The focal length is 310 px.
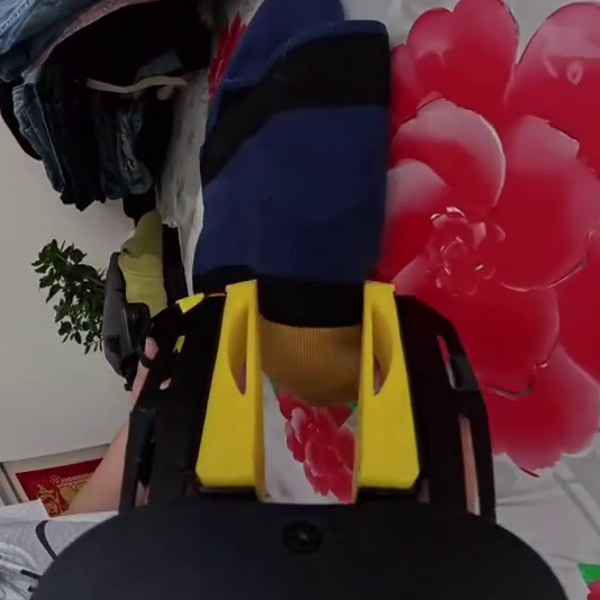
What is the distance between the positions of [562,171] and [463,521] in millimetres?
118

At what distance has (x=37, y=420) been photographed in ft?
4.19

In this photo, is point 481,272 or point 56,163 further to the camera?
point 56,163

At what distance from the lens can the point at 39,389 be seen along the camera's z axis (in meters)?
1.28

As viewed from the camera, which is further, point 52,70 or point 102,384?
point 102,384

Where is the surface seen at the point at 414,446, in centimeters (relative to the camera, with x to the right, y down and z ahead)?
(2.6, 3.3, 6.4)

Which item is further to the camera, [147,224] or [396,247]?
[147,224]

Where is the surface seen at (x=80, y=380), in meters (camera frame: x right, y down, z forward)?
(-1.164, 0.436, 1.403)

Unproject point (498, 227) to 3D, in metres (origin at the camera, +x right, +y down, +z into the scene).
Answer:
(0.082, -0.029, 0.113)

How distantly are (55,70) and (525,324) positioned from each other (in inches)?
28.69

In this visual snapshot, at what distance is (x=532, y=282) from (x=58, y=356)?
184.8 cm

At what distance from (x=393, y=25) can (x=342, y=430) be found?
285mm

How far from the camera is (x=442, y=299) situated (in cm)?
14.1

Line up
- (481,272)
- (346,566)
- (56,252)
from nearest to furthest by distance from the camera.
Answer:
(346,566) → (481,272) → (56,252)

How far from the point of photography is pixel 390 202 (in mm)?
159

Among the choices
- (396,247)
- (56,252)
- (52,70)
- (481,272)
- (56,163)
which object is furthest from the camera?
(56,252)

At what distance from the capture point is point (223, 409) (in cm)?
7.3

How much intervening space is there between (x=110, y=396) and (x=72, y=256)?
0.86 m

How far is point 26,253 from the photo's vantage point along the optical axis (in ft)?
4.00

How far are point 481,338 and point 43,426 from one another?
200.1cm

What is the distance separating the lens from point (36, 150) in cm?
56.6

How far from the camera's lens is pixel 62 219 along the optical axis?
1310mm

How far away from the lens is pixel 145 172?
2.630ft
